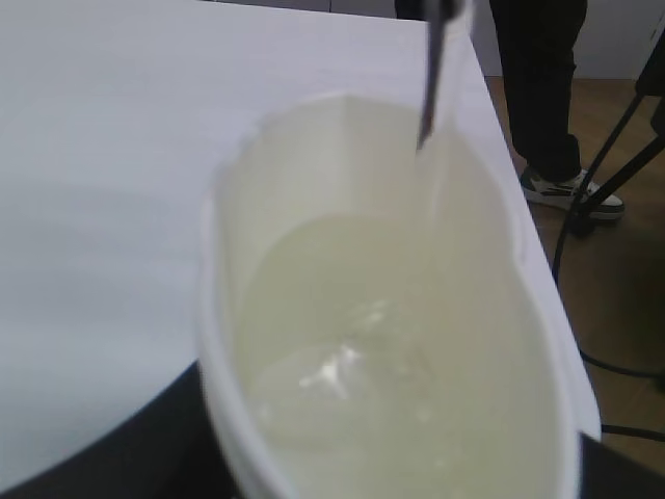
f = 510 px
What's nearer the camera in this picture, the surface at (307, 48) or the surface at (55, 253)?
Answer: The surface at (55, 253)
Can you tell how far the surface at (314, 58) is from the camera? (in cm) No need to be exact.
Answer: 40 cm
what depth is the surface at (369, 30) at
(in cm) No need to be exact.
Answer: 44 cm
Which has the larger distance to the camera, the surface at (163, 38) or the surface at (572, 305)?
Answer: The surface at (572, 305)
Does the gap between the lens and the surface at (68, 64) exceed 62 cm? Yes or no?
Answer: No
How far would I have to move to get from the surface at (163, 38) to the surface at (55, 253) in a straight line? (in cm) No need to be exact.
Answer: 23 cm
